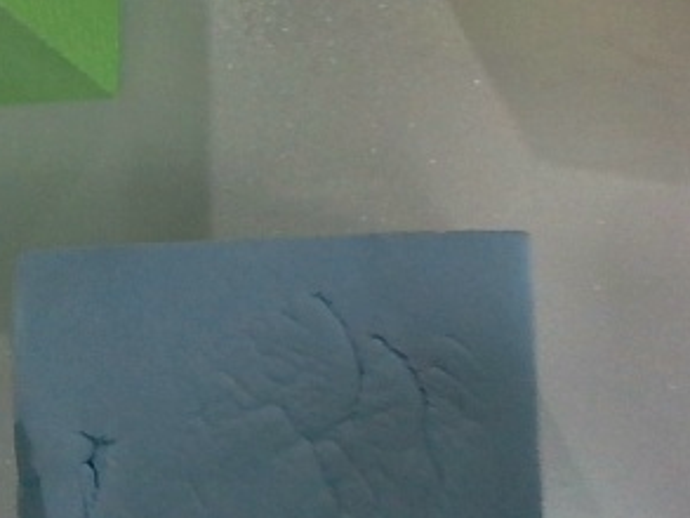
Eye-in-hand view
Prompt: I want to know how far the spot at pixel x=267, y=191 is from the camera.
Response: 17.7 cm

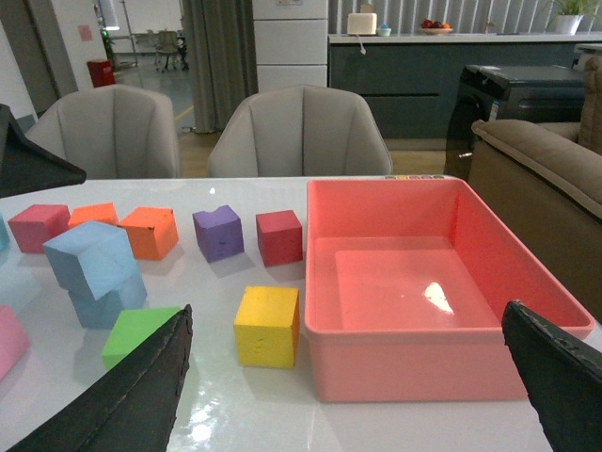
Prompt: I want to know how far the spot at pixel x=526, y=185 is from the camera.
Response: 130.2 cm

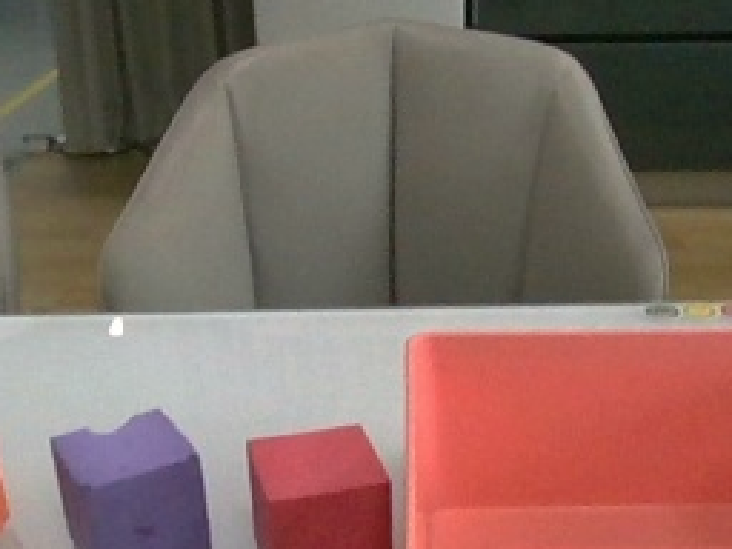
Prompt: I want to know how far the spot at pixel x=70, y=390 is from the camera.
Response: 76.2 cm

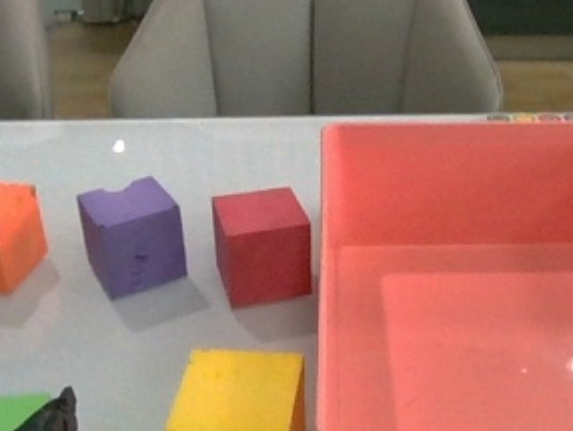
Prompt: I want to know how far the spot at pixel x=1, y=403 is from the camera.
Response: 39.1 cm

